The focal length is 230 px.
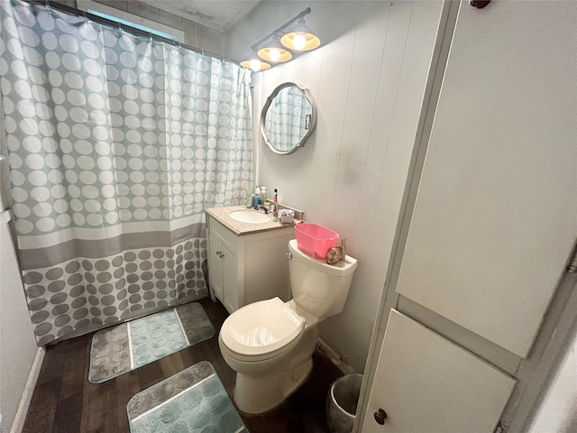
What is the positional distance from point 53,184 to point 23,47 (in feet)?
2.24

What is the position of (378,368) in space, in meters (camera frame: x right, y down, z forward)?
(0.30, 0.50, 0.77)

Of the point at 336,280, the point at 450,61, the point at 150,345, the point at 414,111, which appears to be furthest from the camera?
the point at 150,345

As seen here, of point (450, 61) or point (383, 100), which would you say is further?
point (383, 100)

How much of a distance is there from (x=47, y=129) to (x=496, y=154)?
195 cm

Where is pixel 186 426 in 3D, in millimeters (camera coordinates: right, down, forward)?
(-501, 1027, 1144)

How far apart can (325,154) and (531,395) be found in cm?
122

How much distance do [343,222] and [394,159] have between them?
44 cm

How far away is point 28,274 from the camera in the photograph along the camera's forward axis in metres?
1.36

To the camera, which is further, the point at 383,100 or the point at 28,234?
the point at 28,234

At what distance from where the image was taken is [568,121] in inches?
15.5

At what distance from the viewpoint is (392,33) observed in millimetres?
1039

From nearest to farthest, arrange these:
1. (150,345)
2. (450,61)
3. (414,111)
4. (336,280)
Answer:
(450,61) < (414,111) < (336,280) < (150,345)

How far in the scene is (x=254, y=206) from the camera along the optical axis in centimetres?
193

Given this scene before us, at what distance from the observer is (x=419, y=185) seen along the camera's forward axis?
597mm

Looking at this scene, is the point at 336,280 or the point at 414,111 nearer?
the point at 414,111

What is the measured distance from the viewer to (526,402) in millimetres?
484

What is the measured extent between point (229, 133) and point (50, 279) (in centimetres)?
150

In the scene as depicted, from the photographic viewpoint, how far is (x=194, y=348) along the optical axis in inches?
61.9

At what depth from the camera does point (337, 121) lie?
1322 mm

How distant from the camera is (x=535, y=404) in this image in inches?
18.6

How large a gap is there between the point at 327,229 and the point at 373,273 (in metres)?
0.35

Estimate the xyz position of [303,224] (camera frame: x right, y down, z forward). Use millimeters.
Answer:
(94, 48, 1473)
